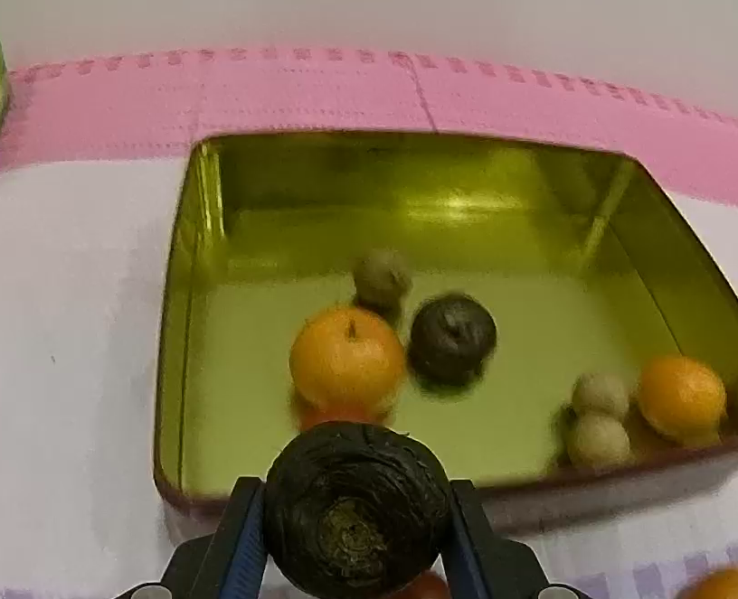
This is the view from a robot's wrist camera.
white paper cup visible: False
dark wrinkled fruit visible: True
